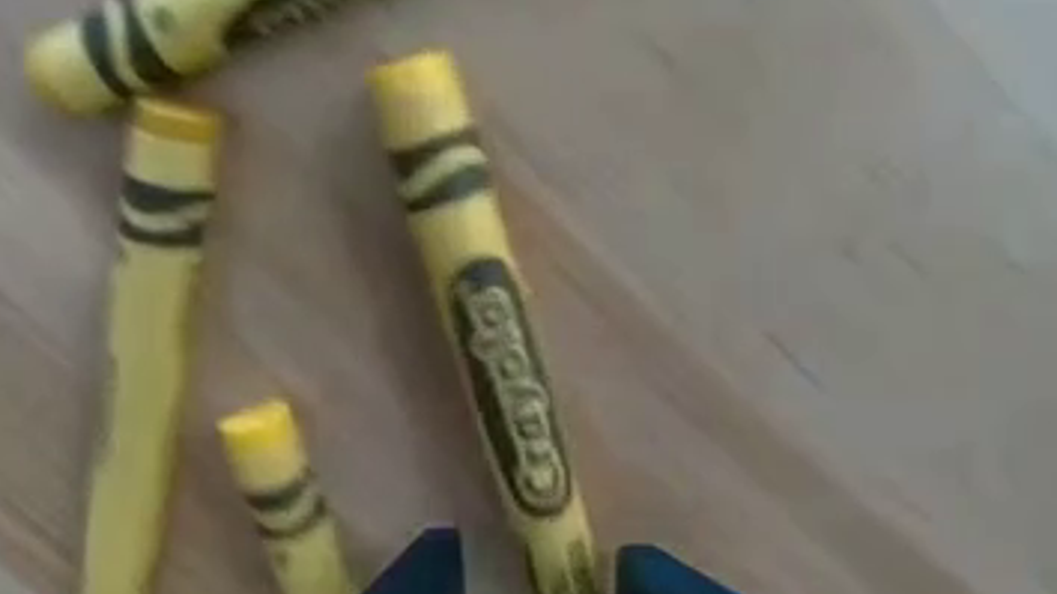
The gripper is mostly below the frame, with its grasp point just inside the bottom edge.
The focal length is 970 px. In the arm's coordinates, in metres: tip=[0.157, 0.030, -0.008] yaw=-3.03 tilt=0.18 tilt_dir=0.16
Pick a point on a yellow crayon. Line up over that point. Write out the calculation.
Yellow crayon: pixel (171, 129)
Where the gripper would land: (563, 576)
Error right in the picture ≈ -0.040 m
Error up in the picture ≈ 0.048 m
Picture right, in the arm's axes = (cos(yaw), sin(yaw)) = (cos(-3.03), sin(-3.03)) = (-0.994, -0.111)
Picture up, in the arm's axes = (-sin(yaw), cos(yaw)) = (0.111, -0.994)
Move = error right × picture right + error up × picture up = -0.040 × (-0.994, -0.111) + 0.048 × (0.111, -0.994) = (0.045, -0.043) m
New position = tip + move = (0.157, 0.030) + (0.045, -0.043) = (0.202, -0.013) m
Distance to move = √(0.045² + (-0.043)²) = 0.062 m
Lined up before the move (within 0.02 m)? 0.062 ≥ 0.02, so no
